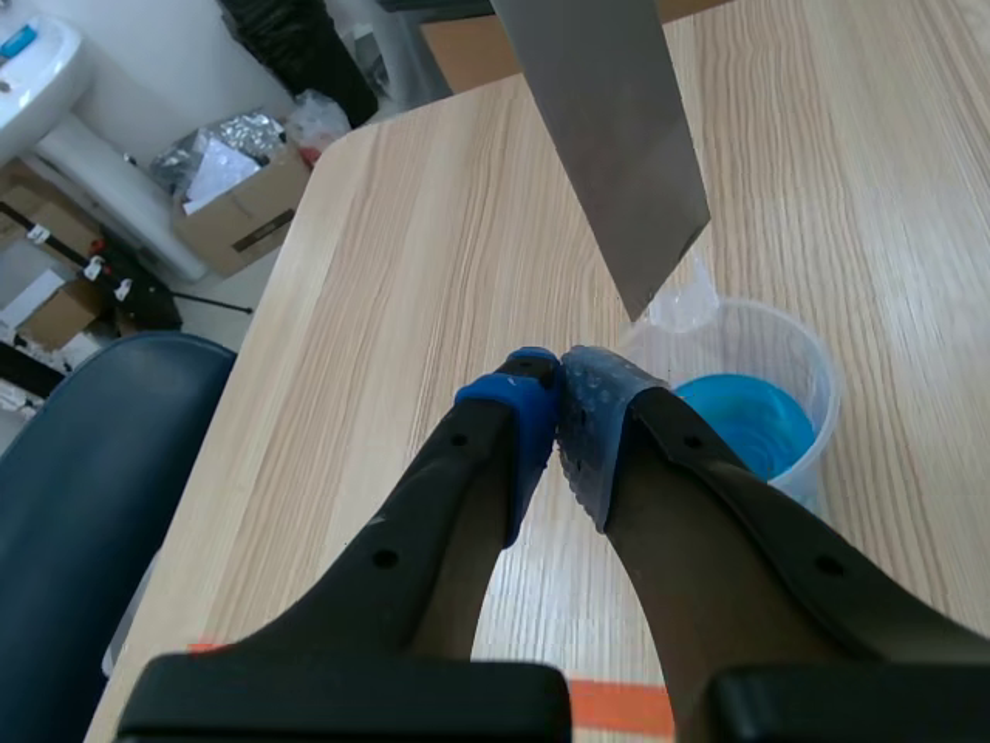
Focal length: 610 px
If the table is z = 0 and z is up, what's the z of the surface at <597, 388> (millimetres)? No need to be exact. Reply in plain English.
Its height is 206 mm.
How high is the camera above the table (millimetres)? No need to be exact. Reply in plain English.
It's 303 mm up.
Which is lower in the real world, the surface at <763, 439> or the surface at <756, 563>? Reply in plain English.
The surface at <763, 439> is lower.
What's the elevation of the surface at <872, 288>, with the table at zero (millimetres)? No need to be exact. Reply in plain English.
Its height is 0 mm.
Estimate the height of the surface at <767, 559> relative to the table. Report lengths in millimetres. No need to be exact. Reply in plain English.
Its height is 228 mm.
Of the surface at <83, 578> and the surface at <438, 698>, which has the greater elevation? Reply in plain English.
The surface at <438, 698> is higher.
